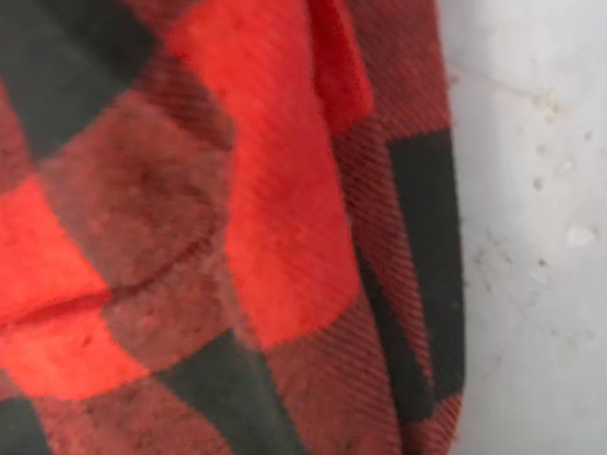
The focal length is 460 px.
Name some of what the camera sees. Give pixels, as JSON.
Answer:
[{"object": "cloth", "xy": [114, 208]}]

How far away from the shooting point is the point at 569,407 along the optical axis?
0.076 metres

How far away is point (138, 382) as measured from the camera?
87 millimetres

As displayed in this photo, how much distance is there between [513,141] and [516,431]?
5.2cm

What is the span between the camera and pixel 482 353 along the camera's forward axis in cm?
8.3

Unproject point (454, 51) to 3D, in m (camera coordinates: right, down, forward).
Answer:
(0.024, -0.025, 0.072)

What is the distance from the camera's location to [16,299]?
8.6 cm

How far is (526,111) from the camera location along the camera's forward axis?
0.069 metres

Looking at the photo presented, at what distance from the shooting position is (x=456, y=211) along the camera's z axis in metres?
0.074

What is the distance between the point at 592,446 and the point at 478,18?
72 mm

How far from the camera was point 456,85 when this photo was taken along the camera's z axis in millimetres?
73

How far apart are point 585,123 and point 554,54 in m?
0.010

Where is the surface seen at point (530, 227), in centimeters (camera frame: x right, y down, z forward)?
(3.8, 0.0, 7.2)

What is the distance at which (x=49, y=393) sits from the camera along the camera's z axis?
93mm
